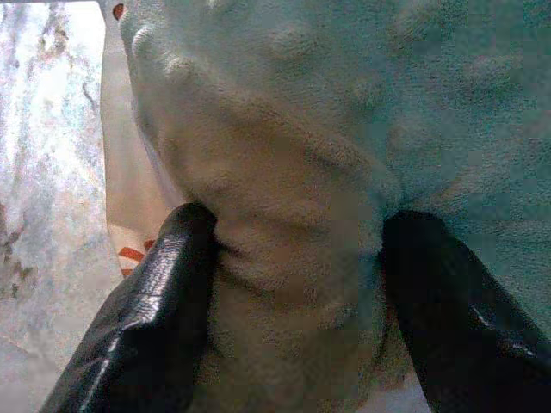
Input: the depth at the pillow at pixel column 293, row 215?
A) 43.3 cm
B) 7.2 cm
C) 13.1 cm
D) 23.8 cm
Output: B
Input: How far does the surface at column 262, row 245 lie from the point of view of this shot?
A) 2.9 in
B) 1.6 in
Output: A
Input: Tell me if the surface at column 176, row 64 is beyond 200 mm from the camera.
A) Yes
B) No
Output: B
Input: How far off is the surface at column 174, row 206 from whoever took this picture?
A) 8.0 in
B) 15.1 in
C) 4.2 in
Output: C
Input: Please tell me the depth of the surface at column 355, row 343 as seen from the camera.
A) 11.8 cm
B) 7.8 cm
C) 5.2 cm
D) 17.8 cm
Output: B
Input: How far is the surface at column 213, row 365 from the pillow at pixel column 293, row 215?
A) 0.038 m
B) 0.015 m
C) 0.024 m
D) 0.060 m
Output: A
